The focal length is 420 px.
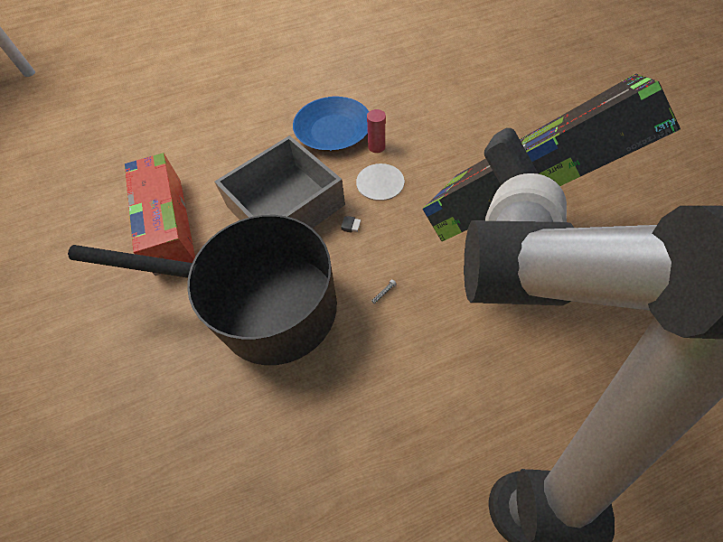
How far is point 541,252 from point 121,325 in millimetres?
656

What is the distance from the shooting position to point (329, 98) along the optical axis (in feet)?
2.977

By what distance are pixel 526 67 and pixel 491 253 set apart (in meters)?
0.873

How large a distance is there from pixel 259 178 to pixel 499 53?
0.656 metres

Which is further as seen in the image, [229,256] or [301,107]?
[301,107]

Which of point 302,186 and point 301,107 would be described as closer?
point 302,186

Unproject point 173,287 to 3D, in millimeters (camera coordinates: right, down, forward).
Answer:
(-319, 28, 708)

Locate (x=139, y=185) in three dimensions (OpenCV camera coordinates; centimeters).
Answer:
(-38.8, -14.9, 73.0)

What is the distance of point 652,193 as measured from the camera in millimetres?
762

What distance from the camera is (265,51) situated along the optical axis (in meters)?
1.048

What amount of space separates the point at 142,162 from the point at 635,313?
34.28 inches

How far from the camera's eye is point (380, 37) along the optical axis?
105.4cm

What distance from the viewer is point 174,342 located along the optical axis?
0.657 m

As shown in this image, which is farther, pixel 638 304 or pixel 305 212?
pixel 305 212

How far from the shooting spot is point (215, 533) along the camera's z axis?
1.716 feet

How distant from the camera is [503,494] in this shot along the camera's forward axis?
1.639ft

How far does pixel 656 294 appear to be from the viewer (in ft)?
0.699

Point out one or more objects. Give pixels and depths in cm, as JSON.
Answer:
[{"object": "cylinder", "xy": [376, 130], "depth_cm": 79.9}, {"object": "coaster", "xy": [380, 182], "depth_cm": 80.2}, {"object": "bin", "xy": [283, 185], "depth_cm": 81.1}, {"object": "box", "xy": [564, 149], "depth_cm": 45.4}]
